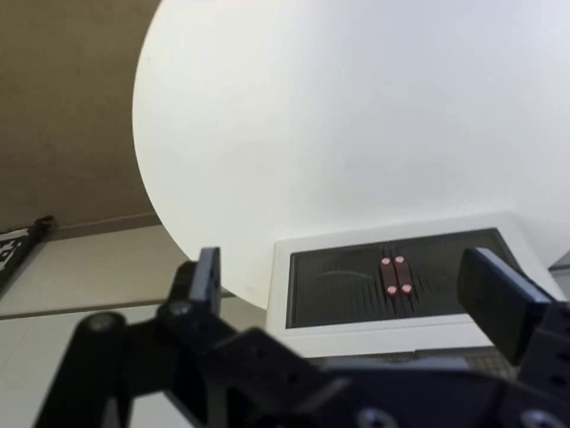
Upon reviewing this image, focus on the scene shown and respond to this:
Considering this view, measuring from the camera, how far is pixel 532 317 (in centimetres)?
12.8

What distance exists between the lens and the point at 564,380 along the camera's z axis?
89 millimetres

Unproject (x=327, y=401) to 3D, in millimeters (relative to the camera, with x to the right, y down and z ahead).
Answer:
(7, 33, 78)

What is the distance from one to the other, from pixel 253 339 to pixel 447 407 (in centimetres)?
4.1

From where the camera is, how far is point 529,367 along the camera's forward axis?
9.3cm

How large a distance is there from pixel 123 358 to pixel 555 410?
0.085 m

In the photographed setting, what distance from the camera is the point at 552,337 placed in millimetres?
104

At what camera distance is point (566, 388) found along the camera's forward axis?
0.086 meters

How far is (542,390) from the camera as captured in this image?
8.6 centimetres

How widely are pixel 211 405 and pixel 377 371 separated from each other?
0.126 ft

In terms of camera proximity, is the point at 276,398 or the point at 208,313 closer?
the point at 276,398

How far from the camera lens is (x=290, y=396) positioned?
81 millimetres

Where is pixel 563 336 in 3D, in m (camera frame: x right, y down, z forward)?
(0.064, 0.028, 0.105)

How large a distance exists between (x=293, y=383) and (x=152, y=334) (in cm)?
4.5

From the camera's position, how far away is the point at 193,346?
0.330 feet

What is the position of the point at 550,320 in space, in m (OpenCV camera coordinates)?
(0.069, 0.028, 0.118)

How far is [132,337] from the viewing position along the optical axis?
107mm
